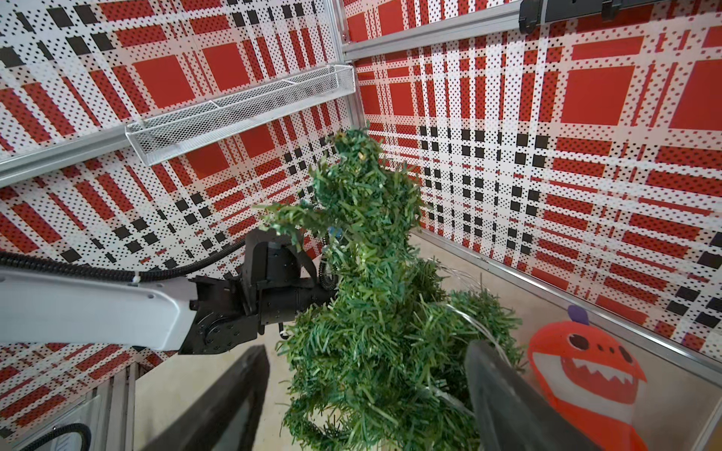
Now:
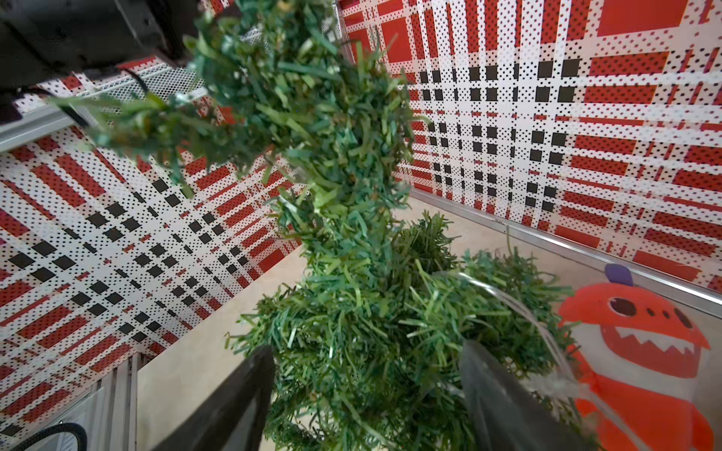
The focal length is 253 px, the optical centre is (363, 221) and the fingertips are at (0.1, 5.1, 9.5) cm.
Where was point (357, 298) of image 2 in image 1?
[379, 317]
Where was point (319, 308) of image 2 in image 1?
[350, 323]
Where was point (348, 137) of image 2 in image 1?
[386, 220]
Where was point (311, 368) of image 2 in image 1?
[332, 371]
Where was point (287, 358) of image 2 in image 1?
[317, 361]
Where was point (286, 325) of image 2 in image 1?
[322, 334]
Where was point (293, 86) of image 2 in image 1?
[360, 193]
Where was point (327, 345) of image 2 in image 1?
[349, 351]
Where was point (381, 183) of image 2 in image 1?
[402, 246]
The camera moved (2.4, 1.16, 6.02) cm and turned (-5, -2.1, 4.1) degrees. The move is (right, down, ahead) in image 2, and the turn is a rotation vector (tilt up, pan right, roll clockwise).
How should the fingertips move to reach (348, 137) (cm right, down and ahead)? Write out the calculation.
In image 1: (386, 220)
Lens distortion: small, but non-square pixels can throw off triangulation
Depth: about 9.3 cm
Right of the camera: about -0.5 cm
Down from the camera: about -2.9 cm
From the fingertips = (right, down, depth) - fingertips = (-0.5, -2.9, 9.3) - (0.1, 5.1, 9.5) = (-0.6, -8.0, -0.2) cm
Between the fingers? no
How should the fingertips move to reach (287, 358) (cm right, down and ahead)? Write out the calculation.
In image 1: (317, 361)
Lens distortion: small
Without the rotation = (317, 361) rotated by (5, 2.1, -4.1) degrees = (337, 335)
Shift in x = 337 - 287 = 50 px
Pixels from centre = 337 - 363 = -26 px
Depth = (focal length * move right - pixels from centre * move ahead) / shift = (253 * 2.4 - (-26) * 6.02) / 50 = (607.2 - (-156.52)) / 50 = 763.72 / 50 = 15.3 cm
Right of the camera: about -4.6 cm
Down from the camera: about 7.7 cm
From the fingertips = (right, down, depth) - fingertips = (-4.6, 7.7, 15.3) - (0.1, 5.1, 9.5) = (-4.7, 2.6, 5.8) cm
Between the fingers? no
